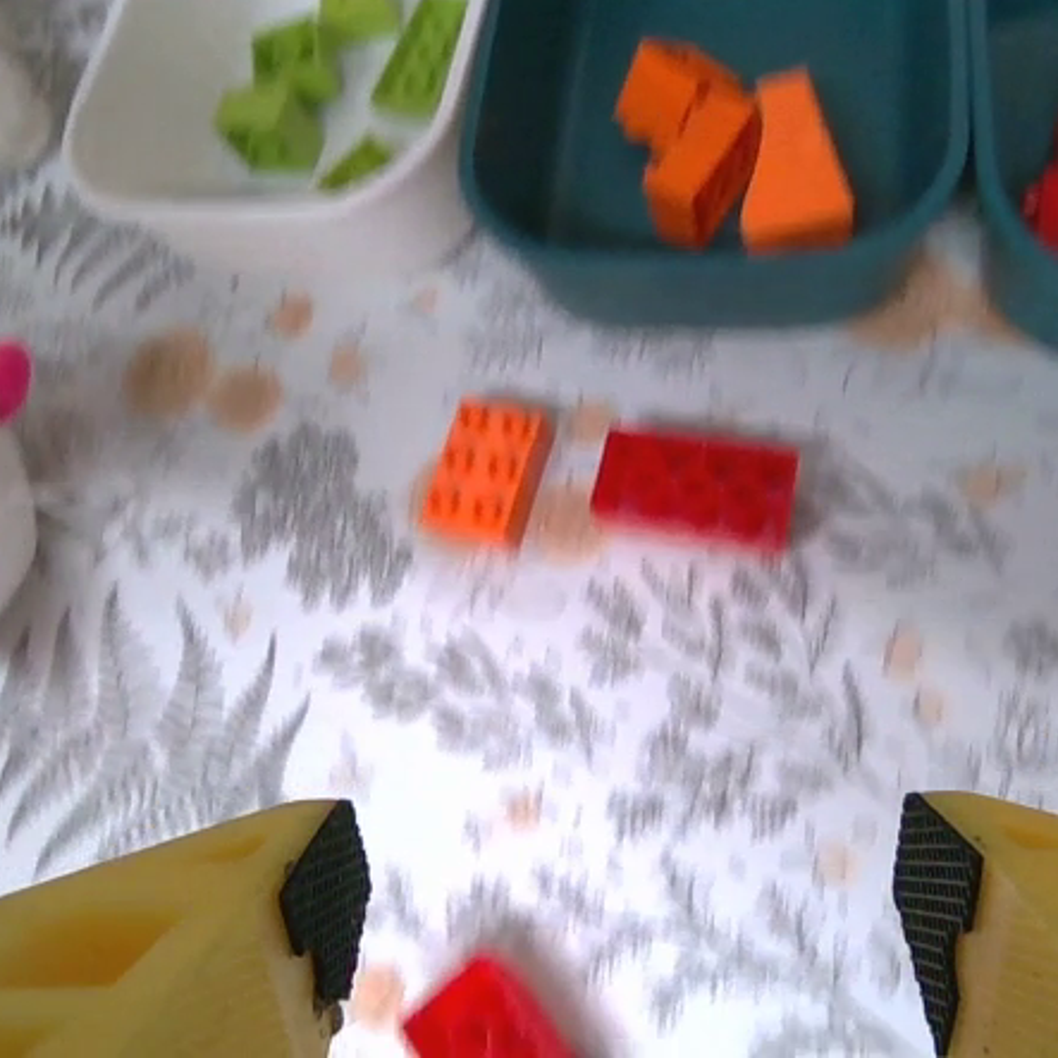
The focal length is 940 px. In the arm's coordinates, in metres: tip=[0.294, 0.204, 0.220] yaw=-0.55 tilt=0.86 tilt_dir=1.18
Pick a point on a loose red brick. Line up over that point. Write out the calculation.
Loose red brick: at (691, 488)
Going straight down, the gripper lands at: (751, 867)
Gap right in the image ~ -0.010 m
Gap up in the image ~ 0.114 m
Image right, in the arm's axes = (cos(yaw), sin(yaw)) = (cos(-0.55), sin(-0.55)) = (0.853, -0.523)
Image up, in the arm's axes = (-sin(yaw), cos(yaw)) = (0.523, 0.853)
Move = gap right * image right + gap up * image up = -0.010 * (0.853, -0.523) + 0.114 * (0.523, 0.853) = (0.051, 0.102) m
New position = tip + move = (0.294, 0.204) + (0.051, 0.102) = (0.345, 0.306) m
Length of the move = sqrt(0.051**2 + 0.102**2) = 0.114 m
Lined up before the move (within 0.02 m)? 0.114 >= 0.02, so no
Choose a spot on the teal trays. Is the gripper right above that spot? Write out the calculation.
Teal trays: at (710, 297)
Going straight down, the gripper lands at: (751, 867)
Gap right in the image ~ 0.002 m
Gap up in the image ~ 0.173 m
Image right, in the arm's axes = (cos(yaw), sin(yaw)) = (cos(-0.55), sin(-0.55)) = (0.853, -0.523)
Image up, in the arm's axes = (-sin(yaw), cos(yaw)) = (0.523, 0.853)
Move = gap right * image right + gap up * image up = 0.002 * (0.853, -0.523) + 0.173 * (0.523, 0.853) = (0.092, 0.147) m
New position = tip + move = (0.294, 0.204) + (0.092, 0.147) = (0.386, 0.351) m
Length of the move = sqrt(0.092**2 + 0.147**2) = 0.173 m
Lined up (within 0.02 m)? 0.173 >= 0.02, so no
